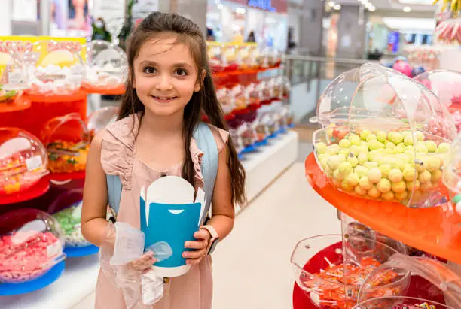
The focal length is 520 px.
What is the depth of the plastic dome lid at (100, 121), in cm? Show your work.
Edges: (87, 130), (118, 106)
Physical span ≈ 28.2 cm
Apparent span = sqrt((118 - 87)^2 + (130 - 106)^2) = 39 px
Depth = focal length * physical span / apparent span = 520 * 28.2 / 39 = 376.0 cm
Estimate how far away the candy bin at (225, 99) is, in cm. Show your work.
Edges: (221, 88), (229, 113)
Physical span ≈ 27.2 cm
Apparent span = sqrt((229 - 221)^2 + (113 - 88)^2) = 26 px
Depth = focal length * physical span / apparent span = 520 * 27.2 / 26 = 544.0 cm
